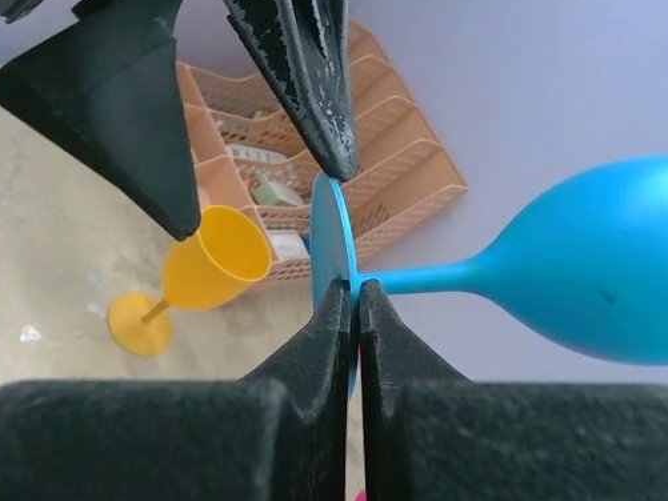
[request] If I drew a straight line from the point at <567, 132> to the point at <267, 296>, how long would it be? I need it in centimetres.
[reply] 48.3 centimetres
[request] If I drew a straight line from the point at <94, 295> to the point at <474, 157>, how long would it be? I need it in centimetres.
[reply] 55.3 centimetres
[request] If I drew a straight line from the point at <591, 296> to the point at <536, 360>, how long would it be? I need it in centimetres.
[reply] 64.8 centimetres
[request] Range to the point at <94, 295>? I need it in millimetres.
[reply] That's 549 millimetres.
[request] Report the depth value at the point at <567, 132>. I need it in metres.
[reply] That's 0.716 metres.
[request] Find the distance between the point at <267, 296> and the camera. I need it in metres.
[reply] That's 0.749 metres.
